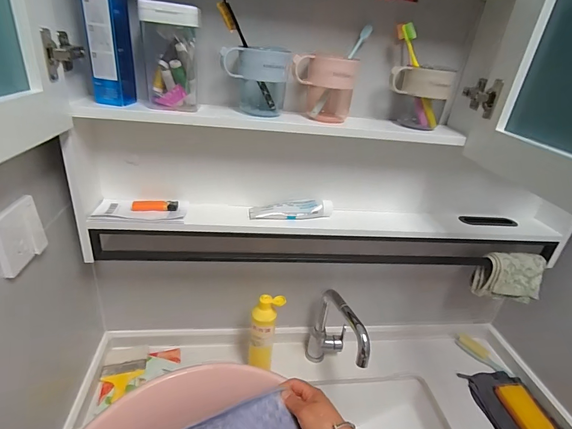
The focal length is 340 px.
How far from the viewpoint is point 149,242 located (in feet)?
2.381

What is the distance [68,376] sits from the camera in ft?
2.129

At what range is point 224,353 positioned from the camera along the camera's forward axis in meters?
0.832

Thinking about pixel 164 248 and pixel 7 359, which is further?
pixel 164 248

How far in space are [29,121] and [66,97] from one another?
0.098 m

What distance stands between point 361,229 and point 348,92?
0.856 feet

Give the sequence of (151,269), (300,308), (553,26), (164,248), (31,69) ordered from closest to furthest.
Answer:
(31,69)
(553,26)
(164,248)
(151,269)
(300,308)

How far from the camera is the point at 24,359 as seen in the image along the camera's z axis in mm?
515

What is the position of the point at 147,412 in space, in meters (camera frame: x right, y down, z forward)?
(-0.220, 0.316, 0.537)

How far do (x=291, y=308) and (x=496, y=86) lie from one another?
2.214 ft

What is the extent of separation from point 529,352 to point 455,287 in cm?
22.1

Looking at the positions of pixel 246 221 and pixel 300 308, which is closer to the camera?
pixel 246 221

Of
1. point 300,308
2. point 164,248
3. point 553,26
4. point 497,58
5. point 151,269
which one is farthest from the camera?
point 300,308

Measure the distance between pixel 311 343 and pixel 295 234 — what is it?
37.3cm

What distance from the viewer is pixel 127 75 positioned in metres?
0.531

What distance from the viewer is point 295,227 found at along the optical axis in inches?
26.08

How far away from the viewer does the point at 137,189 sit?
0.678 m

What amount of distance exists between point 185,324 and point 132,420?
358 mm

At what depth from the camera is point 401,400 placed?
84.7 cm

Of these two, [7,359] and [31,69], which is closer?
[31,69]

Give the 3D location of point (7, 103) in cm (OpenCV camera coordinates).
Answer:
(-30.2, -12.1, 36.8)

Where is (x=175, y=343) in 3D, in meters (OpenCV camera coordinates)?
(-0.277, 0.323, 0.845)

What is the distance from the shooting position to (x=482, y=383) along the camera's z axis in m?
0.829
